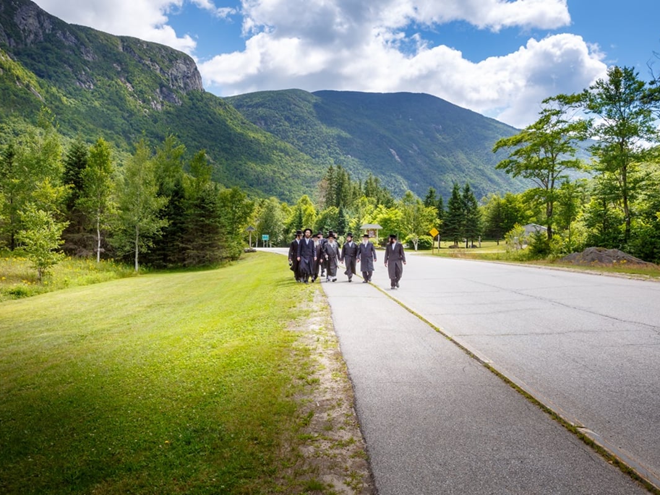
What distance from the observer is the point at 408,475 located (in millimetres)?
2741

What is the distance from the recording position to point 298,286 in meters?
15.4

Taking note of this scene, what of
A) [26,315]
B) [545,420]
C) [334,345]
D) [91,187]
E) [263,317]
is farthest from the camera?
[91,187]

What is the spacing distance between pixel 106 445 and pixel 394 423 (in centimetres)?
289

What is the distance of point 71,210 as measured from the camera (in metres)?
34.1

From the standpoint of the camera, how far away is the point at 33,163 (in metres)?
31.4

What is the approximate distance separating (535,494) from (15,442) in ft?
16.6

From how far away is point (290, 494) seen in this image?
2.61m

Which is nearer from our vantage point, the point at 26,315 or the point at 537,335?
the point at 537,335

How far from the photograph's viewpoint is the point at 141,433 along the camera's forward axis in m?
3.63

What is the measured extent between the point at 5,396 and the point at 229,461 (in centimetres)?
444

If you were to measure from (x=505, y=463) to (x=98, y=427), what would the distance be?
4.18 m

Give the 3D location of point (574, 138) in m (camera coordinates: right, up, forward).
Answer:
(19.74, 8.75, 27.86)

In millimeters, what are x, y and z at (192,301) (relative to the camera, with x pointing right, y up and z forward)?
(-5540, -2194, 14036)

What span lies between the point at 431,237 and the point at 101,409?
67.1m

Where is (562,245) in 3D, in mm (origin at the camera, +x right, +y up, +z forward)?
(18624, 108, 27610)

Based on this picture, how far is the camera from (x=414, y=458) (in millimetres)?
2971

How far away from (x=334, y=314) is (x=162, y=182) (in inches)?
1424

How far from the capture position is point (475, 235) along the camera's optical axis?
73358 millimetres

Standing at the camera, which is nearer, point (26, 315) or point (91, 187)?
point (26, 315)

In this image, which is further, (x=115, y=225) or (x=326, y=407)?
(x=115, y=225)

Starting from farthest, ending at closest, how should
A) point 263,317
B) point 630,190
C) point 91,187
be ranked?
point 91,187 → point 630,190 → point 263,317

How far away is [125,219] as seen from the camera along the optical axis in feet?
107
